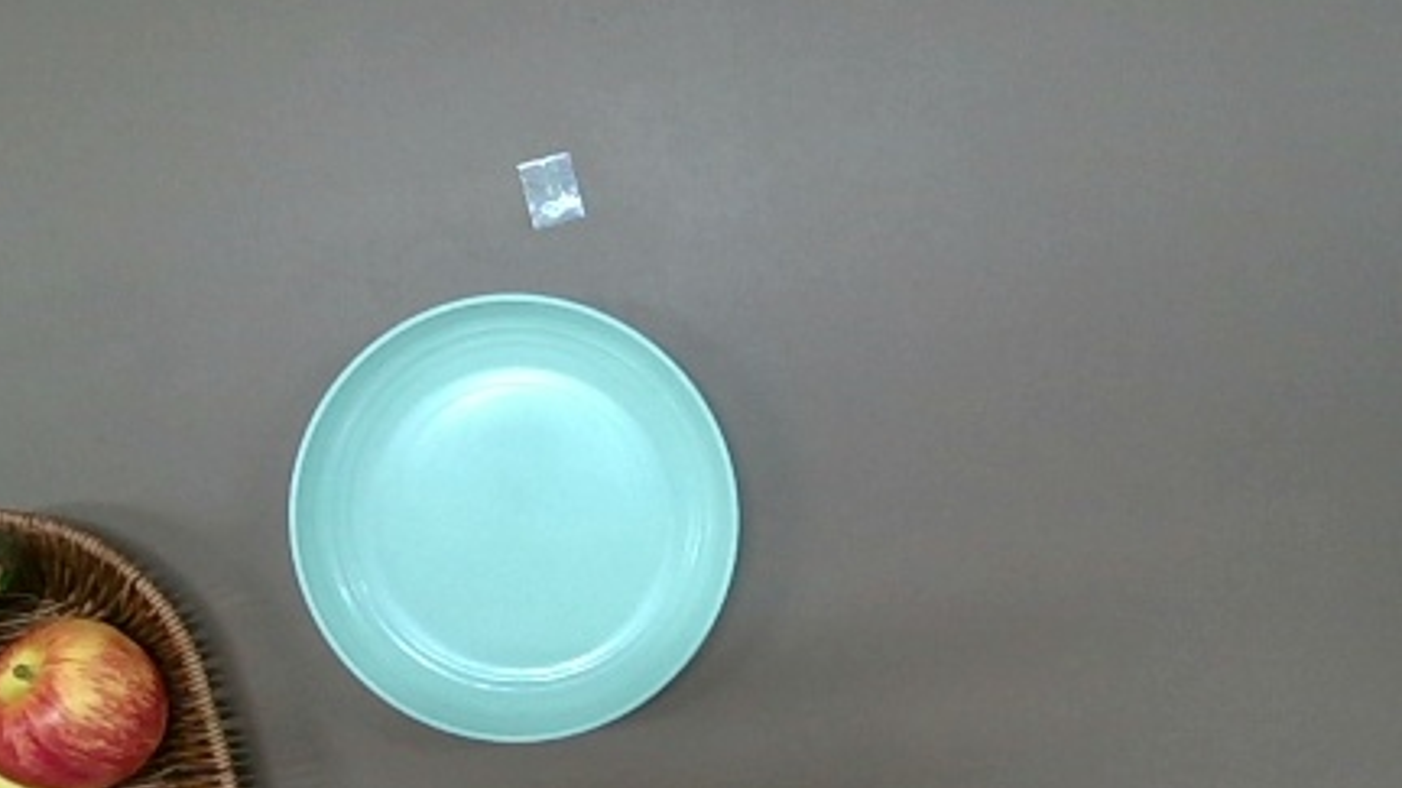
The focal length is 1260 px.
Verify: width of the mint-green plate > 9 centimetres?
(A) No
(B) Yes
B
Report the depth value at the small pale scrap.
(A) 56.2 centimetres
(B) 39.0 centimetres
A
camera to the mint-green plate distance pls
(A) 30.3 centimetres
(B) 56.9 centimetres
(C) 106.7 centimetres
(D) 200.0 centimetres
B
